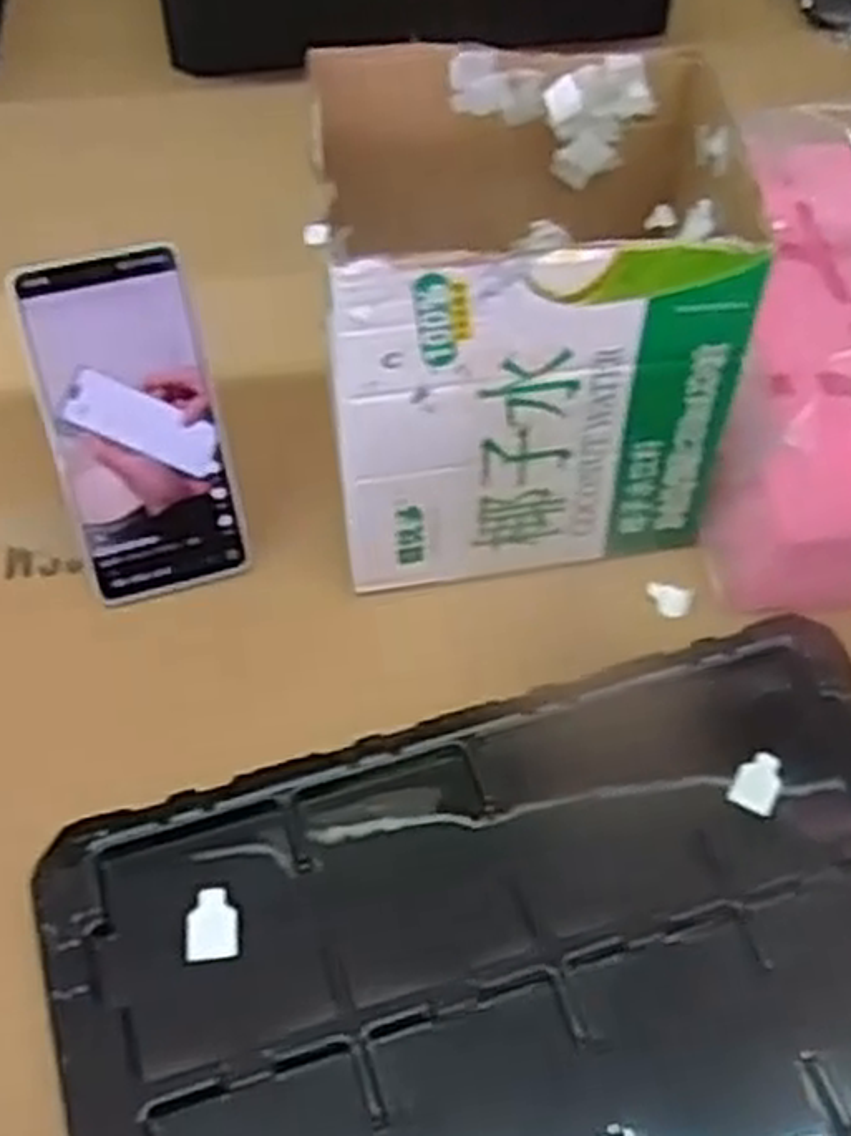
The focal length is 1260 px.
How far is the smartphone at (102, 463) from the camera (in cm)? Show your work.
Edge pixels: (92, 257), (175, 592)
Real size across the line of sight ≈ 16.6 cm
Apparent size = sqrt((175 - 92)^2 + (592 - 257)^2) = 345 px
Depth = focal length * real size / apparent size = 1260 * 16.6 / 345 = 60.6 cm
